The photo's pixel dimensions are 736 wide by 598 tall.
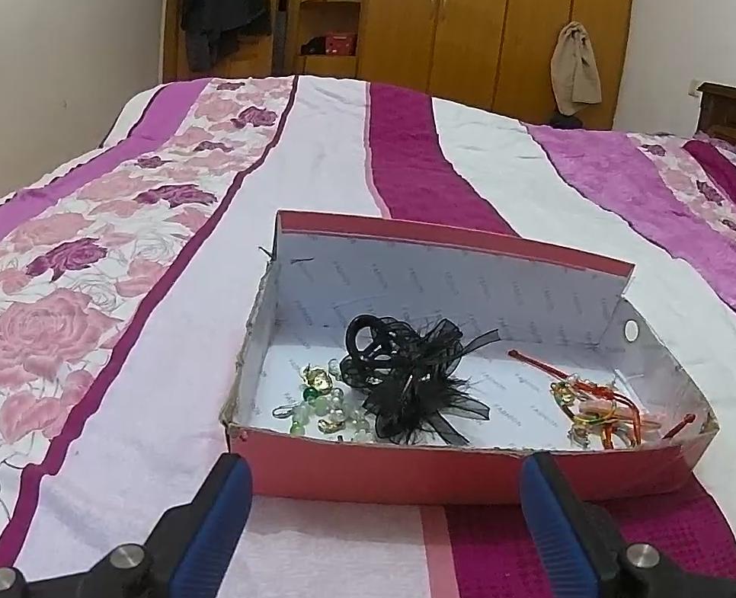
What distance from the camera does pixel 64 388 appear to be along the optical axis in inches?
9.87

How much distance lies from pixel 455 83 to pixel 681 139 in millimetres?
1353

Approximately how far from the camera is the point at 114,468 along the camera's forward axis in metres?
0.205

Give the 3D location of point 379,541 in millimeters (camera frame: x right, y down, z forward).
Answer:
(5, 109, 192)

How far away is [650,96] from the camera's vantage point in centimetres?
209.4

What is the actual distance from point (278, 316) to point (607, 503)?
0.841 feet

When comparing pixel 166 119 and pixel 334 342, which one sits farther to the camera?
pixel 166 119

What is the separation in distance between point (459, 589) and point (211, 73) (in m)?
3.185

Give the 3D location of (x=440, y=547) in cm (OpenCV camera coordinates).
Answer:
(3.3, 11.4, 19.2)

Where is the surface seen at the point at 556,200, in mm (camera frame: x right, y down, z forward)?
(351, -191, 818)

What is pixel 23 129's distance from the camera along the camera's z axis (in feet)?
5.030

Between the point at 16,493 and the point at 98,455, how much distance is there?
53mm

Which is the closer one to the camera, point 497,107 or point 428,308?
point 428,308

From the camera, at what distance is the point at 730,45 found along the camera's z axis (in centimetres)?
140.6

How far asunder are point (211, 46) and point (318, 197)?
2617mm

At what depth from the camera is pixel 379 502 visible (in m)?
0.210

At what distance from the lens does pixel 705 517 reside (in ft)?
0.665

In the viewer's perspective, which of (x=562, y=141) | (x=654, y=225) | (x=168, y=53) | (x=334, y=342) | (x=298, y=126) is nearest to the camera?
(x=334, y=342)

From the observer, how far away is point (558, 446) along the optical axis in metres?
0.255

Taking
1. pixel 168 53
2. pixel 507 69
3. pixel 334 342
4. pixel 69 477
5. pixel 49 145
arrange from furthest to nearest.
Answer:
pixel 168 53
pixel 507 69
pixel 49 145
pixel 334 342
pixel 69 477

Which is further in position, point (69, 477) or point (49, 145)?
point (49, 145)

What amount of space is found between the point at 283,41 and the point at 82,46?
1.304 metres

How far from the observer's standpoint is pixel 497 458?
7.49 inches
